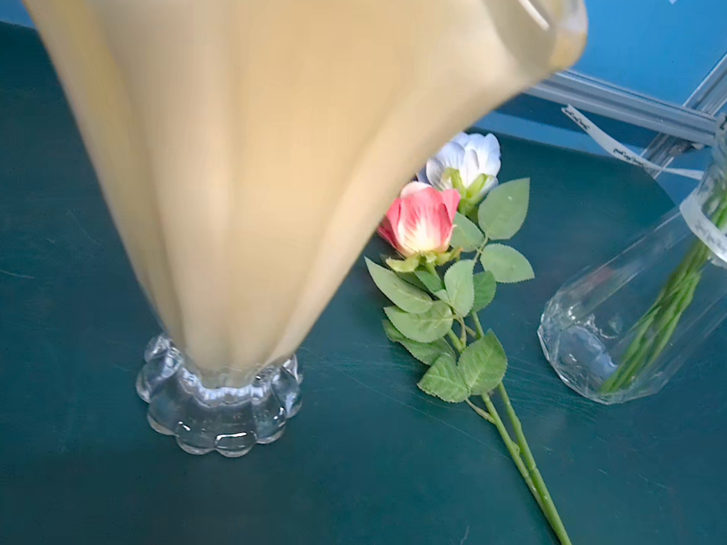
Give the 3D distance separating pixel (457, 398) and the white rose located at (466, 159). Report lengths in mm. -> Estimated: 203 mm.
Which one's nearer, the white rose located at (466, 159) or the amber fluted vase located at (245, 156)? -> The amber fluted vase is closer to the camera.
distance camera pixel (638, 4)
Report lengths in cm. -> Its depth is about 55.0 cm.
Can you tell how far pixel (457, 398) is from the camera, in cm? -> Somewhere near 28.3 cm.
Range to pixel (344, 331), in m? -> Pixel (344, 331) sits about 0.294 m away.
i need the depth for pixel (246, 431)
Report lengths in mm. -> I'd estimate 223 mm.
